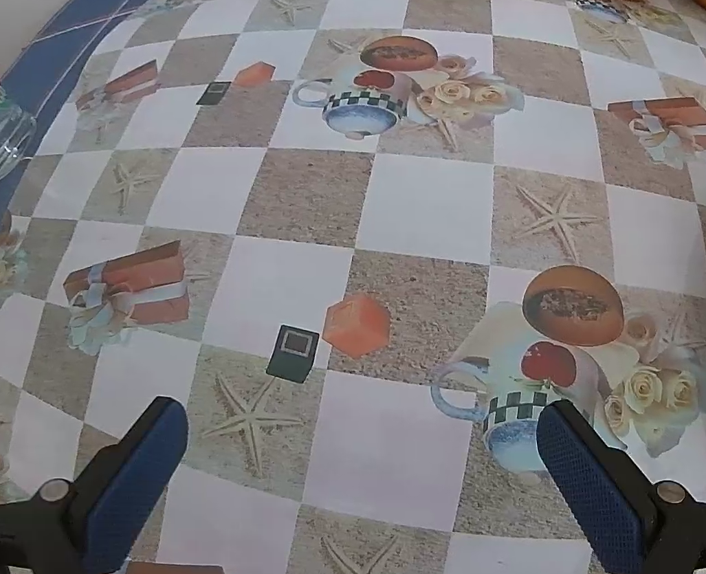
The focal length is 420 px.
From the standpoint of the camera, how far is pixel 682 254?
18.0 cm

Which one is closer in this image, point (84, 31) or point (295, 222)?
point (295, 222)

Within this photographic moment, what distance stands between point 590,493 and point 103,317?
0.802 ft

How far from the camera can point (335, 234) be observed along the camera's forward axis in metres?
0.21

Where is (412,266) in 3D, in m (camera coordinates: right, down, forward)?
(0.029, -0.010, 0.201)

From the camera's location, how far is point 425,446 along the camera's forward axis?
0.550 ft

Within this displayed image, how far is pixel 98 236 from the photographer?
23.9 centimetres

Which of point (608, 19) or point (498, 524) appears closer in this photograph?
point (498, 524)

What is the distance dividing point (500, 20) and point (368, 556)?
13.77 inches

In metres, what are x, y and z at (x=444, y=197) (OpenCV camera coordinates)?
(0.047, -0.046, 0.212)

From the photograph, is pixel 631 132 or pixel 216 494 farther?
pixel 631 132

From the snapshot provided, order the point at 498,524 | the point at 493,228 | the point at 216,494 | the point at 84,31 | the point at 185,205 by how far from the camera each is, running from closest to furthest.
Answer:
1. the point at 498,524
2. the point at 216,494
3. the point at 493,228
4. the point at 185,205
5. the point at 84,31

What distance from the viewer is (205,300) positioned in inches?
8.26

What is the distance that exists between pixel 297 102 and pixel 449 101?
0.319ft

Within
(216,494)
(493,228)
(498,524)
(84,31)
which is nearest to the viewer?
(498,524)

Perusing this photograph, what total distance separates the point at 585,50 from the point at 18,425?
0.47 metres

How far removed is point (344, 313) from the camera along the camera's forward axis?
7.73 inches

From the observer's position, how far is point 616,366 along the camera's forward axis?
167 mm

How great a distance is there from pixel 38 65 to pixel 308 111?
0.43 meters

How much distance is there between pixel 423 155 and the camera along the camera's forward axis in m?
0.22

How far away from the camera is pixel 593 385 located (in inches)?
6.51

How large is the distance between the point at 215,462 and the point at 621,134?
0.958 feet

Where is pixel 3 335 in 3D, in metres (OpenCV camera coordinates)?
(-0.252, 0.037, 0.226)
